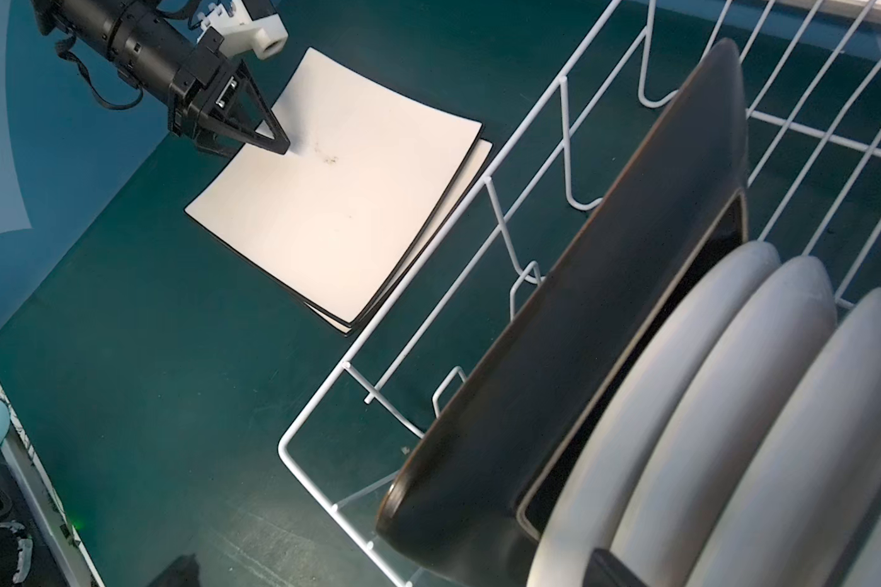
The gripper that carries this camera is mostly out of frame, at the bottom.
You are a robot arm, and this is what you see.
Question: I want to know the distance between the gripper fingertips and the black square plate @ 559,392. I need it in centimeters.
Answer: 7.8 cm, roughly.

